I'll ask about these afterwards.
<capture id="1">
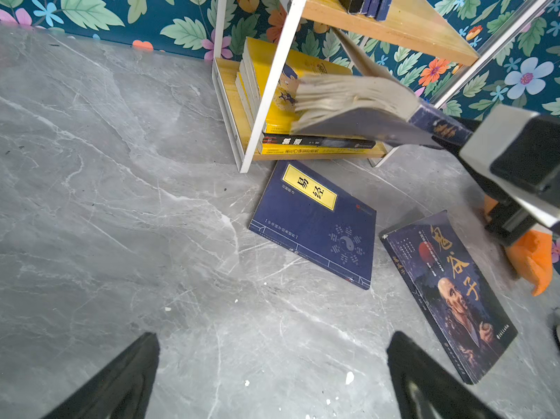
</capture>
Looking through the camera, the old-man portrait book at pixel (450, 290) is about 15 inches away.
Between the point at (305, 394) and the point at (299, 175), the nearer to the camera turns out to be the point at (305, 394).
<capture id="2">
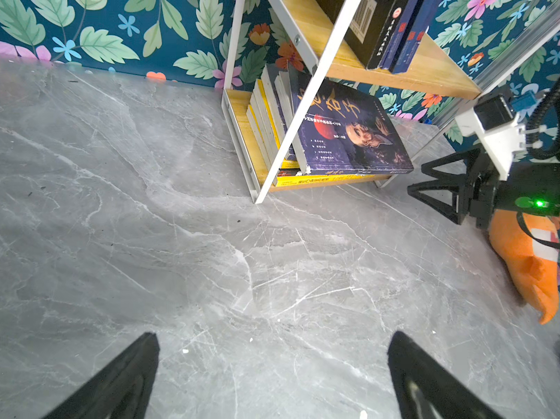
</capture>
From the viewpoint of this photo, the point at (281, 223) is 14 inches away.
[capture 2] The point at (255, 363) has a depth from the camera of 10 inches.
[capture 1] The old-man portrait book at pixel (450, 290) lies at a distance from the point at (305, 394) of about 11 inches.
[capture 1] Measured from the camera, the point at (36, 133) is 10 inches away.
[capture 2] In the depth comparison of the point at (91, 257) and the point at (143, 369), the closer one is the point at (143, 369).
